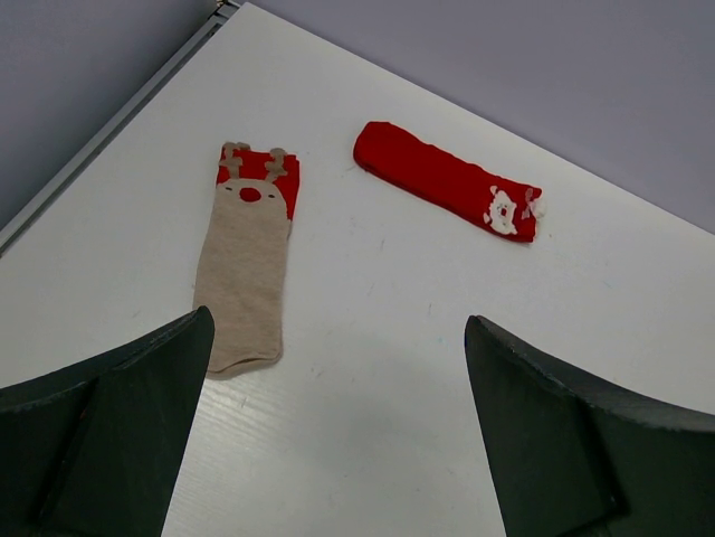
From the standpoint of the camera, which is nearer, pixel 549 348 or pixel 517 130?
pixel 549 348

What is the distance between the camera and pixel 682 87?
0.49m

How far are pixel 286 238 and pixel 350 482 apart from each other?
23.0cm

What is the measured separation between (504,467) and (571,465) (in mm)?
37

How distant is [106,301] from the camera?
0.38 metres

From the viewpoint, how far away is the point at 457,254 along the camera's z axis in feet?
1.62

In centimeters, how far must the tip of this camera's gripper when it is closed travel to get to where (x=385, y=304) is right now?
29.9

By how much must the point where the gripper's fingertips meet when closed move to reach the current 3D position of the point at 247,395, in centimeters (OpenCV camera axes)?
(-8.7, 8.9, 22.5)

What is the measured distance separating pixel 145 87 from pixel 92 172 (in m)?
0.15

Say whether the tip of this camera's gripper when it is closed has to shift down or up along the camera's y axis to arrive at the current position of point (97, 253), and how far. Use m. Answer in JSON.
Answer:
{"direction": "up", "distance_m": 0.034}

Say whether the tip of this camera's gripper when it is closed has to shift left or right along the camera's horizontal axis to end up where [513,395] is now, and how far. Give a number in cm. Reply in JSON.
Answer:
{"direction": "right", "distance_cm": 4.4}

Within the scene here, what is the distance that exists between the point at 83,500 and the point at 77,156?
0.48m

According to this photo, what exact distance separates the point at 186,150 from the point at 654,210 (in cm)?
62.9

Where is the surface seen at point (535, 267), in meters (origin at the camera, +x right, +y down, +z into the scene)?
(0.213, -0.004, 0.516)

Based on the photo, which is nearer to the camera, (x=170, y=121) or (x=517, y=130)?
(x=170, y=121)

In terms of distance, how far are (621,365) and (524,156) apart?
294 mm

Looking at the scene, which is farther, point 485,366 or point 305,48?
point 305,48

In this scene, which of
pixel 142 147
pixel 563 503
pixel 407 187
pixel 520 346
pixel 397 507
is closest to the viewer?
pixel 563 503

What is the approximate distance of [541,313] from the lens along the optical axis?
19.28 inches

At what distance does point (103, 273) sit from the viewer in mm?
387

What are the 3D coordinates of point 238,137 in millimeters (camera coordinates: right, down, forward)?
(-131, -150, 488)

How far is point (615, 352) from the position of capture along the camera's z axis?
0.49 meters

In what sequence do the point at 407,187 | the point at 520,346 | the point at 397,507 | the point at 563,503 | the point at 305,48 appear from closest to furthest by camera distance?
the point at 563,503 → the point at 520,346 → the point at 397,507 → the point at 407,187 → the point at 305,48

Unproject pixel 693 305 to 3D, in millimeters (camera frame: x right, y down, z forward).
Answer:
(434, 44, 556)

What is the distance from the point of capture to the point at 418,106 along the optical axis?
586 mm

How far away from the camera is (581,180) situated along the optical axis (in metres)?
0.61

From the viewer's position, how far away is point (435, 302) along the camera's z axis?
46.1 centimetres
